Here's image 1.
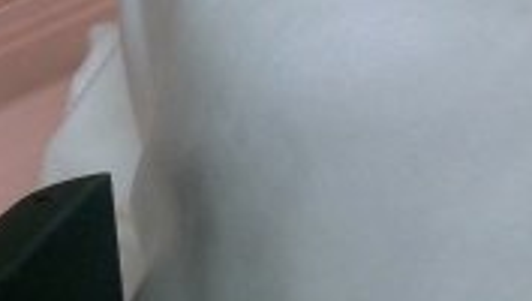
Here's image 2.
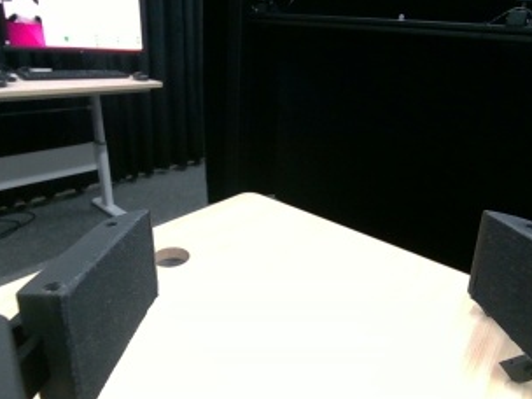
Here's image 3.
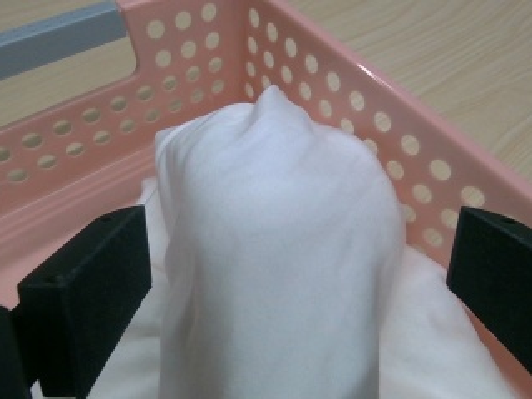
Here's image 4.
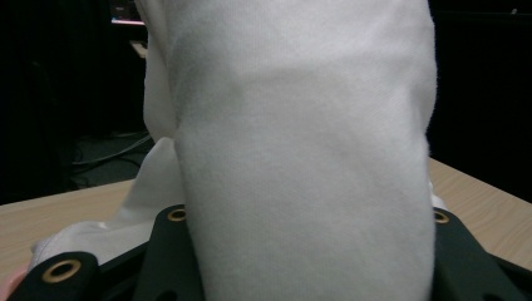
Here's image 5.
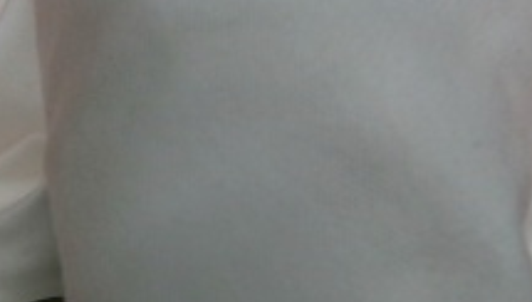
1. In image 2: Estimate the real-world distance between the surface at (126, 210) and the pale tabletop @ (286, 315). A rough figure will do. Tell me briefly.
Best guess: 1.97 metres.
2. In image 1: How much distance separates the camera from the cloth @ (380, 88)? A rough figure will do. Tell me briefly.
The cloth @ (380, 88) sits about 0.08 metres away.
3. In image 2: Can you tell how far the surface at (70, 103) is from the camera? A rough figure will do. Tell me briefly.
2.03 metres from the camera.
